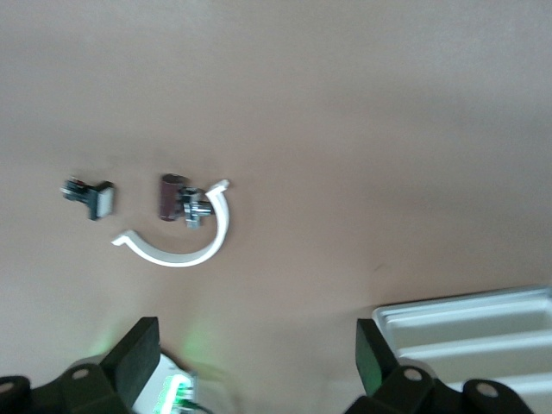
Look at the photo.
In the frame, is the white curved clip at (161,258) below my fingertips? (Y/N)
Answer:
N.
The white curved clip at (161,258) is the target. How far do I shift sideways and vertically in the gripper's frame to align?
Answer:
16.9 cm to the left / 4.1 cm down.
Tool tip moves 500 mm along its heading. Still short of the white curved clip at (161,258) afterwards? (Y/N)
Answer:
N.
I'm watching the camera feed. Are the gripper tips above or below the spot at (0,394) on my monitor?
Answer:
Above.
